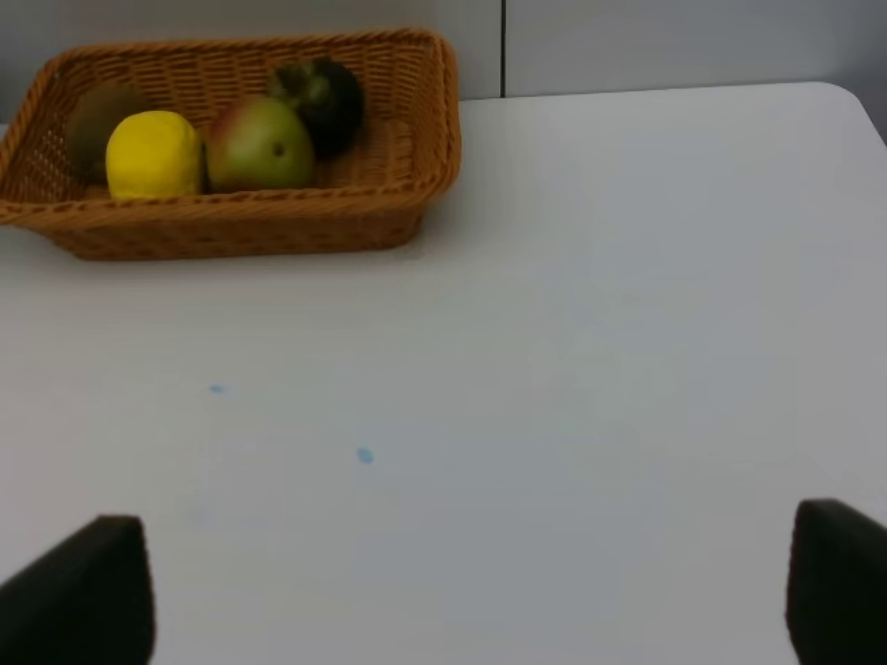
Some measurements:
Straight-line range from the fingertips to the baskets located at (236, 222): 42.8 cm.
